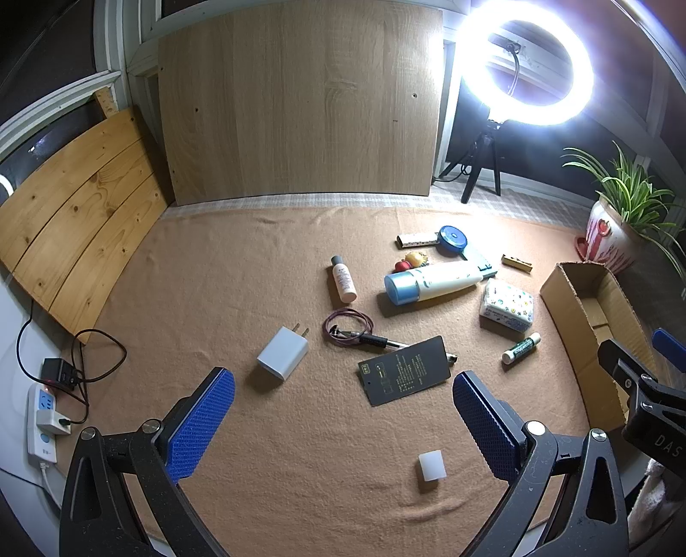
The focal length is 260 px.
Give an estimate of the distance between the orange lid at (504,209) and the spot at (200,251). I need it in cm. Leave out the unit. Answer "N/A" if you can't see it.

N/A

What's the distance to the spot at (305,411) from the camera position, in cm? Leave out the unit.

24.4

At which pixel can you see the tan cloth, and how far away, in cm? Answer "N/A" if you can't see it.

(279,471), 20.2 centimetres

